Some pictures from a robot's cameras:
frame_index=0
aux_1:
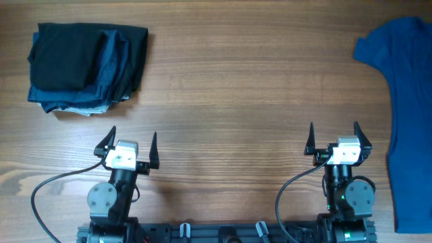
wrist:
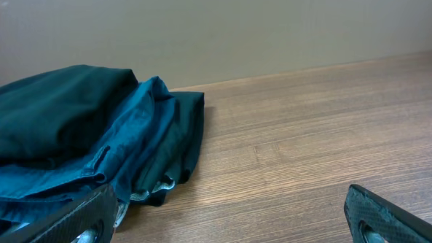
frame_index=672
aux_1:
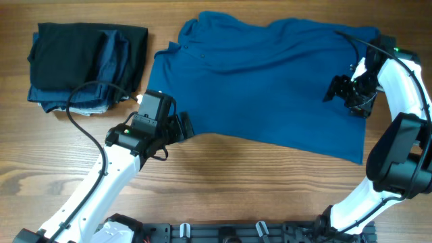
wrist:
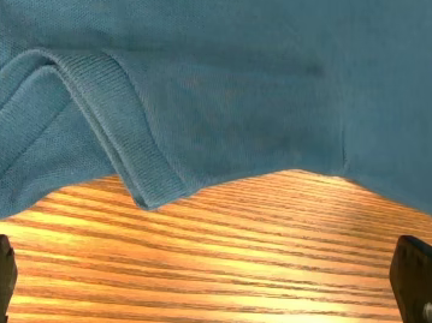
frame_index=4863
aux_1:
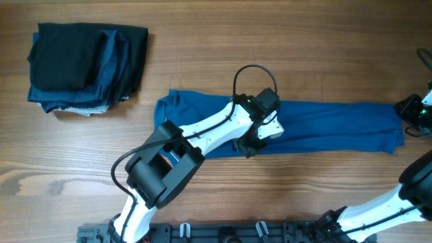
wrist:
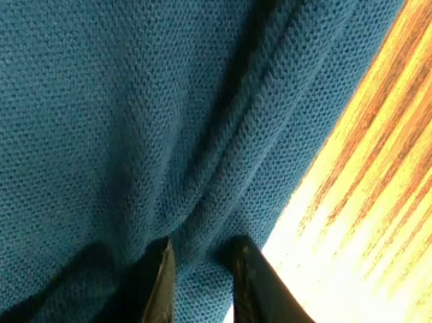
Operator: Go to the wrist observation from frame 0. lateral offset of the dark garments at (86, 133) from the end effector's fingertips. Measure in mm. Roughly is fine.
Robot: 169 to the left
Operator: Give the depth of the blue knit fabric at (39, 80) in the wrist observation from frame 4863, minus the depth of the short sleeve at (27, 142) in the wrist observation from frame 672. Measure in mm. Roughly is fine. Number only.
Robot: -81
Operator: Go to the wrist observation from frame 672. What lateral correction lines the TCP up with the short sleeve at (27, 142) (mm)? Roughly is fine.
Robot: 74 to the left
